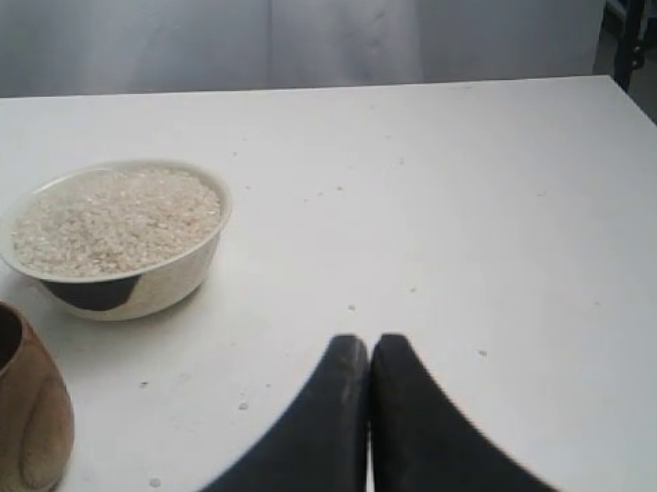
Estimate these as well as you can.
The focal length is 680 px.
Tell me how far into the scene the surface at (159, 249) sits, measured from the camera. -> 15.1 inches
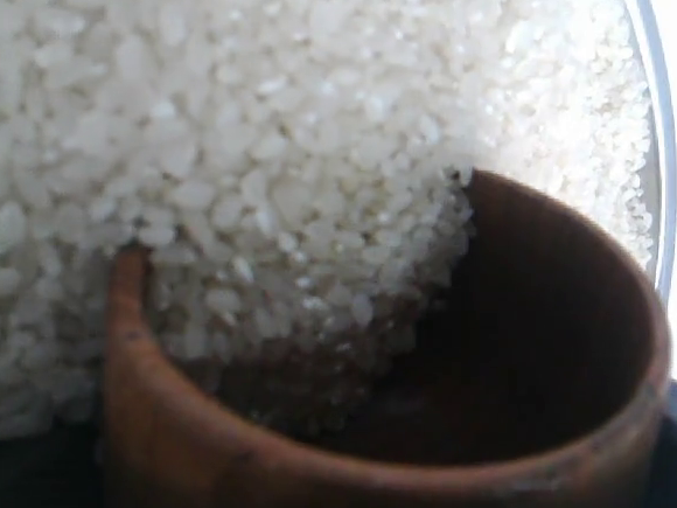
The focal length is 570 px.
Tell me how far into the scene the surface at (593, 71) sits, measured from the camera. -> 5.5 inches
